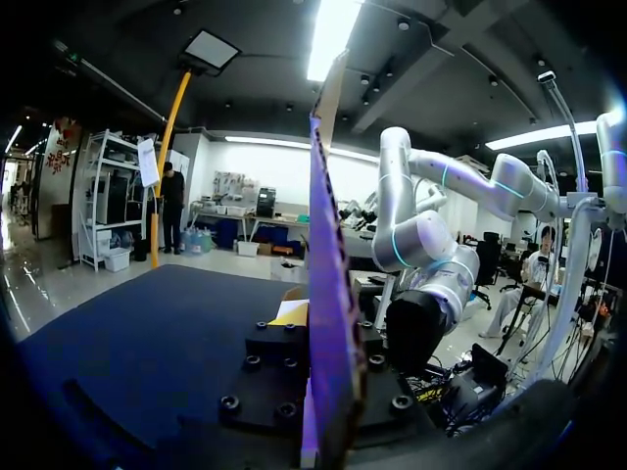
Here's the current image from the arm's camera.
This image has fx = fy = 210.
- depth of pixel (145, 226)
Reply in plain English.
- The depth of pixel (145, 226) is 8.7 feet.
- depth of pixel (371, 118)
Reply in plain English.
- The depth of pixel (371, 118) is 11.5 feet.
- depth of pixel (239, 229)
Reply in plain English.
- The depth of pixel (239, 229) is 14.2 feet.
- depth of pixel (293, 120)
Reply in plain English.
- The depth of pixel (293, 120) is 14.0 feet.
